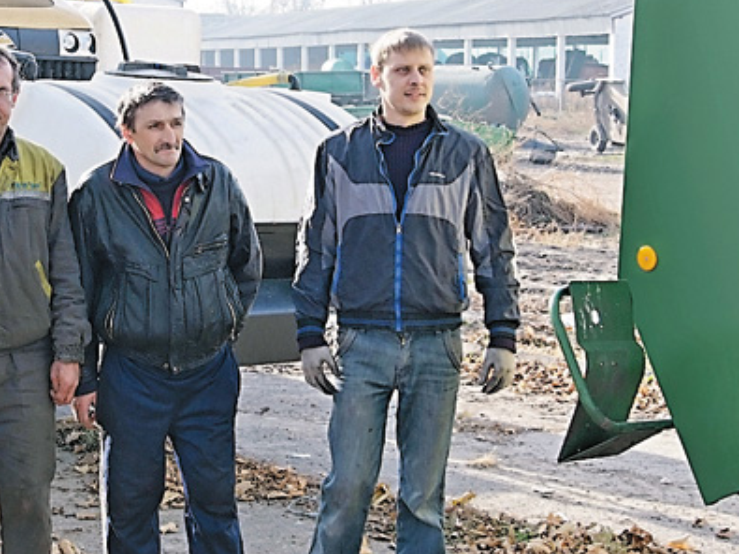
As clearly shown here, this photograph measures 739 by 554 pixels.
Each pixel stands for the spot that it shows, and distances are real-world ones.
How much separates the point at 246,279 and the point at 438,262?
63 centimetres

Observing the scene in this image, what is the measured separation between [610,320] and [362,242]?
840 millimetres

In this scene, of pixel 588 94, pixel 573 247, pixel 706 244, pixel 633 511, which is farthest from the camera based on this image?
pixel 588 94

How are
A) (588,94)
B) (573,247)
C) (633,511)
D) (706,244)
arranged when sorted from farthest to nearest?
(588,94)
(573,247)
(633,511)
(706,244)

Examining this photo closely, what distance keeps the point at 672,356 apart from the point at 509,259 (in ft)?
2.54

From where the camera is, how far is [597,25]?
64966mm

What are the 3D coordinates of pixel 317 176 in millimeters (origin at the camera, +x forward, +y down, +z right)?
(5412, -333, -175)

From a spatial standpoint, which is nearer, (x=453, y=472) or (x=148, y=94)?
(x=148, y=94)

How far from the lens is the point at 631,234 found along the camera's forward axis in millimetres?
4918

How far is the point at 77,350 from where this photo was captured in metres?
4.97

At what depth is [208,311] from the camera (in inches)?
200

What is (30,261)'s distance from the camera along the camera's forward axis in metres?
4.88

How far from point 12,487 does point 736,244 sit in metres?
2.25

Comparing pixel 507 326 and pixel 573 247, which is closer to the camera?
pixel 507 326

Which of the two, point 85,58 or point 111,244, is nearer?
point 111,244

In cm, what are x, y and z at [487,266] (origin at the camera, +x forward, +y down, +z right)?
(535, -3, 38)

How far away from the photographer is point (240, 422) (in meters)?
9.03

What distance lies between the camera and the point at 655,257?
15.8ft

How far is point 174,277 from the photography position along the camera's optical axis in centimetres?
504

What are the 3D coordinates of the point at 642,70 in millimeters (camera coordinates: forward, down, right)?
(4872, -607, 795)

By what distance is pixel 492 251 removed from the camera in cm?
534

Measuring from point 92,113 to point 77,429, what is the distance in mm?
1875

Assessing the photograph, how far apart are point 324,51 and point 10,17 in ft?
215
